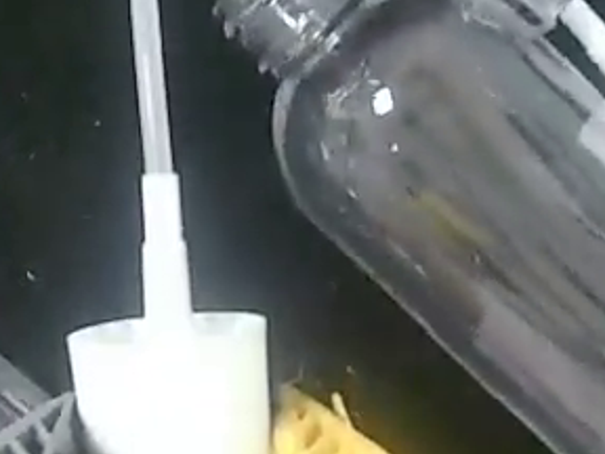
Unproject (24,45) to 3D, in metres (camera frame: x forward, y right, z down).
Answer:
(0.166, -0.049, -0.032)

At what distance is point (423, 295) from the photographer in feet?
0.478

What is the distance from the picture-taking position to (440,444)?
6.84 inches

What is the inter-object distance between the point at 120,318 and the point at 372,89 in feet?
0.204

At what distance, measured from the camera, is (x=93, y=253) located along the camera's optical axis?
16.9 cm

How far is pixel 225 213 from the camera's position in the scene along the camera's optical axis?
170 mm

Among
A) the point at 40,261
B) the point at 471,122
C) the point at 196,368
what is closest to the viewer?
the point at 196,368

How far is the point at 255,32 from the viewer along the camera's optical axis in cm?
14.8

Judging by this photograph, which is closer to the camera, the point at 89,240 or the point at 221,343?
the point at 221,343

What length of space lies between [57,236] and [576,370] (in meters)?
0.089

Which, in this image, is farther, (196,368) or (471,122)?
(471,122)

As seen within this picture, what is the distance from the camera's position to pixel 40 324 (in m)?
0.168

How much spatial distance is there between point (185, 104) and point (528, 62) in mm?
58

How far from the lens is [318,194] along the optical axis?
5.83 inches

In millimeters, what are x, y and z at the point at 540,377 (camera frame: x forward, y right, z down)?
(144, 35, 22)

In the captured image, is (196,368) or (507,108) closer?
(196,368)

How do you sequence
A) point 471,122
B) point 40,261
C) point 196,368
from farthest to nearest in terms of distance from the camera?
point 40,261 → point 471,122 → point 196,368

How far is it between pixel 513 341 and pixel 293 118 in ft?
0.153

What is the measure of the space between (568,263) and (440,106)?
2.9cm

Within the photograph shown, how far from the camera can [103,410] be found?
4.56 inches

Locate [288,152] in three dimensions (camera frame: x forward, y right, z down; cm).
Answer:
(15.1, -0.2, -1.2)

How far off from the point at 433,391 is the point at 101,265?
6.4 cm

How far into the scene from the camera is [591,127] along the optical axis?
0.486ft
